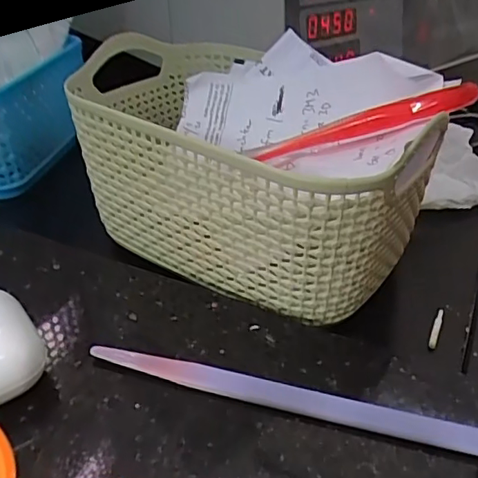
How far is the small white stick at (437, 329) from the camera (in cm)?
25.0
